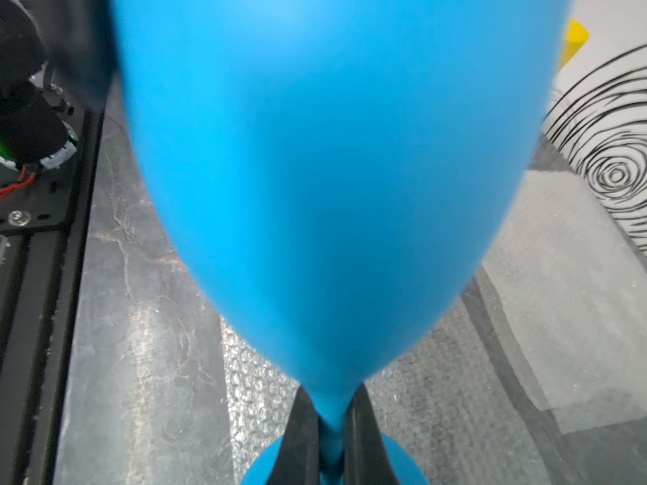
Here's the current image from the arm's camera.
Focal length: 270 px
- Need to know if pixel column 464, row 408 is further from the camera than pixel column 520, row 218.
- No
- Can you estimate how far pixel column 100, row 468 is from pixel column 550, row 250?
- ~51.6 centimetres
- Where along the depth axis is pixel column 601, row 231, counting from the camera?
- ~39.2 centimetres
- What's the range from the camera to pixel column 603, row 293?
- ~34.1 centimetres
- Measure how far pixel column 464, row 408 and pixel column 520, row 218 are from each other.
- ~26.3 centimetres
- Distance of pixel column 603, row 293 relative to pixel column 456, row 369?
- ~24.5 centimetres
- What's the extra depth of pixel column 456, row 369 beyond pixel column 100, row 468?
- ~6.9 centimetres
